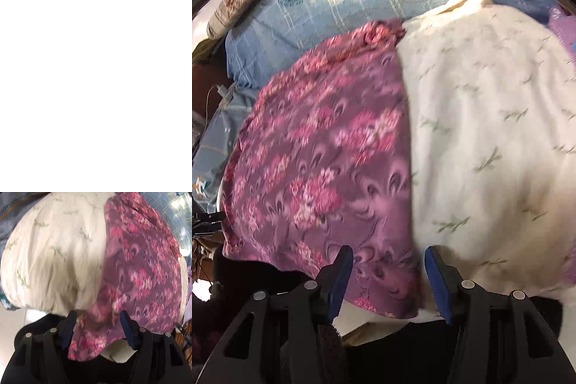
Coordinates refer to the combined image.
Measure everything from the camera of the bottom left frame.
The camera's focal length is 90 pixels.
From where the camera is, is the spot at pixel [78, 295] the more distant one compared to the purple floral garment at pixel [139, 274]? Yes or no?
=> no
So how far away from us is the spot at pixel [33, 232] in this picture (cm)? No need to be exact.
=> 8 cm
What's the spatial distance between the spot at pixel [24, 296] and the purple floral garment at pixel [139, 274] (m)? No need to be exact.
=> 0.19 m
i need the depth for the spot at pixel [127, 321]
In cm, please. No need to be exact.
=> 9 cm
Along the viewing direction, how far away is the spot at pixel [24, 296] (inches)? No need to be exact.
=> 4 in
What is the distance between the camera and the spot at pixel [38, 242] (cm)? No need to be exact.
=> 9 cm
